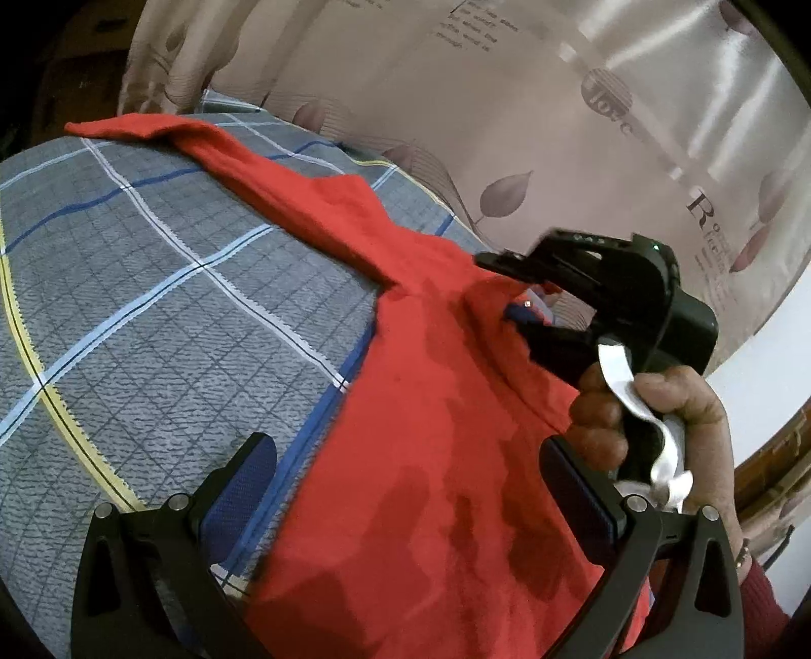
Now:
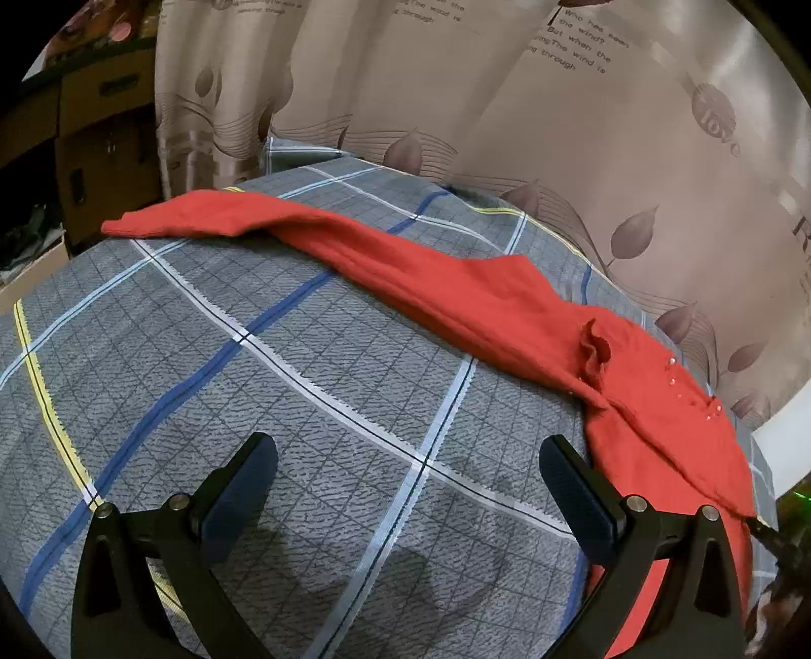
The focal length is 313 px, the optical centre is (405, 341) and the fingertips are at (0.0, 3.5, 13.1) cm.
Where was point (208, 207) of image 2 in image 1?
[138, 121]
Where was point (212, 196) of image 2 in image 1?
[143, 117]
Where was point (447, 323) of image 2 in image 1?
[268, 202]
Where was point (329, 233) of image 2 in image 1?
[207, 140]
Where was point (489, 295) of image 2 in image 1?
[322, 201]
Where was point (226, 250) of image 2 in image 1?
[139, 148]
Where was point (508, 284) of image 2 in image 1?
[340, 194]
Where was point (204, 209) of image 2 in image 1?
[134, 122]
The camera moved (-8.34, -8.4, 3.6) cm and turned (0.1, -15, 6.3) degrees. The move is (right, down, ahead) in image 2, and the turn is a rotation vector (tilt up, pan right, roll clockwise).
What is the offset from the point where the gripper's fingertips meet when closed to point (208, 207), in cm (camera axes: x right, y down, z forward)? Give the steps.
In image 1: (138, 121)
Lens distortion: too large to triangulate
Depth by eye ≈ 18.2 cm
Right of the camera ≈ -14.6 cm
Down from the camera ≈ -10.0 cm
From the fingertips = (right, down, depth) - fingertips = (-14.6, -10.0, 18.2) - (0.0, 3.5, 13.1) = (-14.6, -13.5, 5.1) cm
If I closed now, would that point be between the fingertips? no
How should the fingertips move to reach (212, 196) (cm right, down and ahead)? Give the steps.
In image 1: (143, 117)
Lens distortion: too large to triangulate
Depth by eye ≈ 19.2 cm
Right of the camera ≈ -15.3 cm
Down from the camera ≈ -11.5 cm
From the fingertips = (right, down, depth) - fingertips = (-15.3, -11.5, 19.2) - (0.0, 3.5, 13.1) = (-15.3, -15.0, 6.1) cm
If I closed now, would that point be between the fingertips? no
